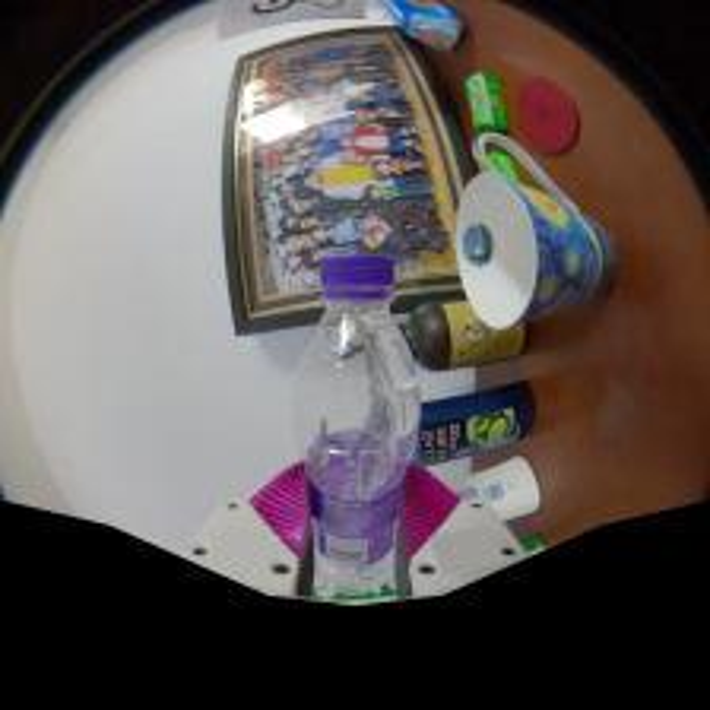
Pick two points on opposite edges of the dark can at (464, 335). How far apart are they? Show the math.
True size: about 6.2 cm
Edge pixels: (464, 302), (464, 366)
Size in the image = 366 - 302 = 64 px
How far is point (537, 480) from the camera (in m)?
0.25
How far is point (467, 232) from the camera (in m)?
0.18
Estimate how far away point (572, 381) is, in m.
0.19
